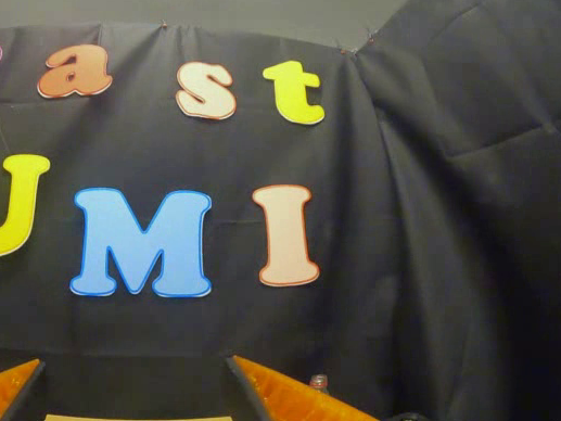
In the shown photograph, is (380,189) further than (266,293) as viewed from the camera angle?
Yes

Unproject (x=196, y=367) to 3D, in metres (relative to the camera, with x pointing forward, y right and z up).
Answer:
(0.768, -0.174, -0.438)

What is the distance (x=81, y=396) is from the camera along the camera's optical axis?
0.627 metres

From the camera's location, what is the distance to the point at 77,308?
68.3 centimetres

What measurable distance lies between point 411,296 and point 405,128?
1.936 ft

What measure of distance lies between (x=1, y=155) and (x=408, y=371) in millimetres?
1247

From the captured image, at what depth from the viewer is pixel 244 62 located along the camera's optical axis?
1155 mm

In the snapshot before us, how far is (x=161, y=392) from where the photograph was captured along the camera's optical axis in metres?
0.713

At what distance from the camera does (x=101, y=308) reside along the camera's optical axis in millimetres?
709

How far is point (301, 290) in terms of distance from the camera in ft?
3.066

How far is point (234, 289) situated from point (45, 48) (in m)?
1.051

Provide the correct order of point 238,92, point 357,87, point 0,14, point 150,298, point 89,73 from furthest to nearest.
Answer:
point 0,14 > point 357,87 > point 238,92 > point 89,73 > point 150,298

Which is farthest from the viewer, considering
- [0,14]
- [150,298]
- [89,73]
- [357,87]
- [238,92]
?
[0,14]

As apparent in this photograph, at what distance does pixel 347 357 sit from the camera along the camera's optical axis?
870mm

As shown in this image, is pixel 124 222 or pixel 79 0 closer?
pixel 124 222

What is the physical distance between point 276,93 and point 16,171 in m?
0.860

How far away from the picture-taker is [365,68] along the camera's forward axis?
129.5 centimetres

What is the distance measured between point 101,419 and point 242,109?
106.2 centimetres

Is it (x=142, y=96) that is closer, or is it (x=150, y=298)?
(x=150, y=298)

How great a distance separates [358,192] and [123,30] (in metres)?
1.001

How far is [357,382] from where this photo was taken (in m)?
0.832

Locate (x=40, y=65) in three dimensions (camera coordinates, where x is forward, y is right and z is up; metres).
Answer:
(0.816, -0.696, 0.542)

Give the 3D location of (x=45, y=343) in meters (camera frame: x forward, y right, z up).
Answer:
(0.623, -0.519, -0.367)
